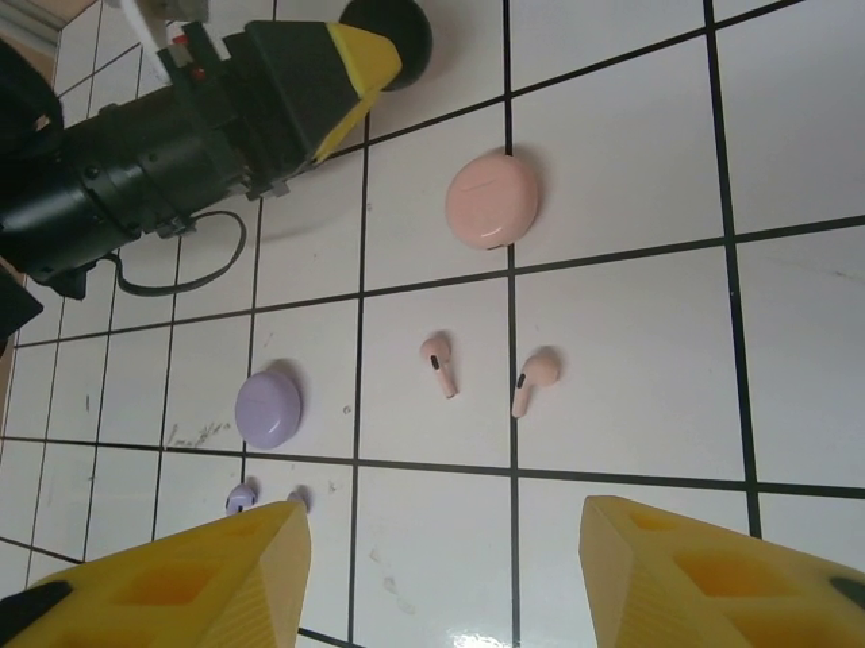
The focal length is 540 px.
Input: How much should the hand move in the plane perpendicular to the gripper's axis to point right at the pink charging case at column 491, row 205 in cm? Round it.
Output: 3 to the right and 1 up
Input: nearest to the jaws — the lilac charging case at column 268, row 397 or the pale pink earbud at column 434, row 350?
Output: pale pink earbud
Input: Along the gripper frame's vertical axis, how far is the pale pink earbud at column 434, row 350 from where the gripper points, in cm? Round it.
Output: 6 down
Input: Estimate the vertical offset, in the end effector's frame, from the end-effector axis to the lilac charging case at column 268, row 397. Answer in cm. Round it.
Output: 11 down
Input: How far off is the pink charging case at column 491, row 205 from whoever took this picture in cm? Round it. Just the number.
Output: 26
